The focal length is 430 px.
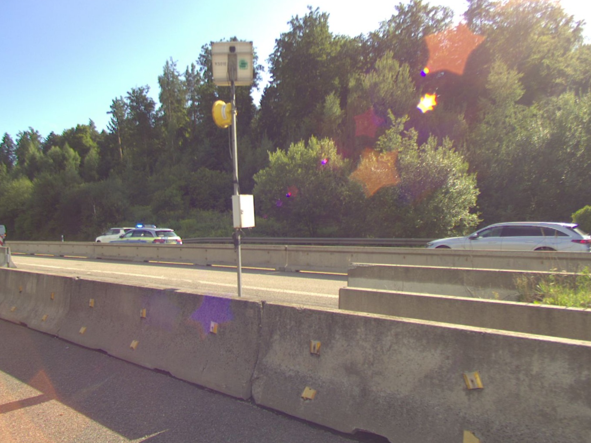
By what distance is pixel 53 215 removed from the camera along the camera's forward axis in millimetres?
56197

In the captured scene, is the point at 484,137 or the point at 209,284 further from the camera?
the point at 484,137

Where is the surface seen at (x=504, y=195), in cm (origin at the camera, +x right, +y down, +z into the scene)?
(1715, -212, 3826)

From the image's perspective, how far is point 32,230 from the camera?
59157mm

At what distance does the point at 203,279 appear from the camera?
11633mm

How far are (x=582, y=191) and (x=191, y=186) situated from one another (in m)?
39.1

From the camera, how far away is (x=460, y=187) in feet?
84.1

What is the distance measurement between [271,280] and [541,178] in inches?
1278

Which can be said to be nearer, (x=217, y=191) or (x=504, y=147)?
(x=504, y=147)

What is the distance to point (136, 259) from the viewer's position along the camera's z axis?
60.3 ft

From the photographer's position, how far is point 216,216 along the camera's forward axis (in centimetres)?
4594

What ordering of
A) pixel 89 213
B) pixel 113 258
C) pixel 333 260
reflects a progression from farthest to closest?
pixel 89 213, pixel 113 258, pixel 333 260

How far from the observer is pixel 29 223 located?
59.3m

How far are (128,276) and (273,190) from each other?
18596 millimetres

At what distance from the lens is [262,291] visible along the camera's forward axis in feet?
30.5

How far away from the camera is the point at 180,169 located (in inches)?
2988

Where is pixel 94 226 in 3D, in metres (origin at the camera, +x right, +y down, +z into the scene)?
(-23.65, 0.62, 48.57)

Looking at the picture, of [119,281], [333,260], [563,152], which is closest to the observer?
[119,281]

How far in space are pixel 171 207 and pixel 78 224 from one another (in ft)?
55.8

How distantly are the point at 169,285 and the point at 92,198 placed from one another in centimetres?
4609

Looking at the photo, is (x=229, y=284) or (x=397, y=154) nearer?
(x=229, y=284)

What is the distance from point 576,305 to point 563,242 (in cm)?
1147

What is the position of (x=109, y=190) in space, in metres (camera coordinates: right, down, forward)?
(-23.10, -3.71, 51.47)
